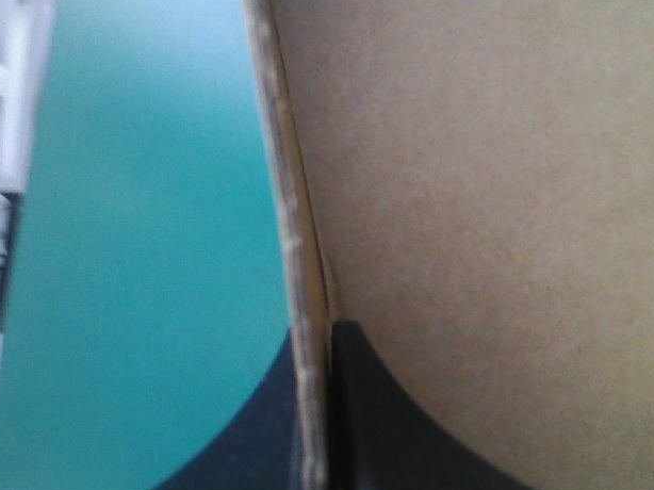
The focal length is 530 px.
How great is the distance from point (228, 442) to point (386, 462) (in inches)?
0.86

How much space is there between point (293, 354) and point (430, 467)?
4.0cm

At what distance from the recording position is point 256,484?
0.206ft

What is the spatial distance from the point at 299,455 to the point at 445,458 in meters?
0.019

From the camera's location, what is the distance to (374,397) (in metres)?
0.085

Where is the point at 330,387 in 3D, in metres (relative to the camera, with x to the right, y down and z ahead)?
(0.001, 0.028, 0.104)

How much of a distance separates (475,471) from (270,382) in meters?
0.038

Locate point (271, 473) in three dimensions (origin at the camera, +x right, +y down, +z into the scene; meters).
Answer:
(-0.007, 0.028, 0.065)

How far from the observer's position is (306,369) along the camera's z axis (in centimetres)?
9.5

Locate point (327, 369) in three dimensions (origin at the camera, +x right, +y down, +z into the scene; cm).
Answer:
(0.0, 2.5, 10.5)

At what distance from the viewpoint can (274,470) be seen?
66 millimetres

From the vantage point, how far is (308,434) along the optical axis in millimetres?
78

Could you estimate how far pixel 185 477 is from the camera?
0.215ft

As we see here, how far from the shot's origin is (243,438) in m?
0.075

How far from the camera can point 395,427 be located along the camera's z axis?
0.251 feet

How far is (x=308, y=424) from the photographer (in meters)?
0.080
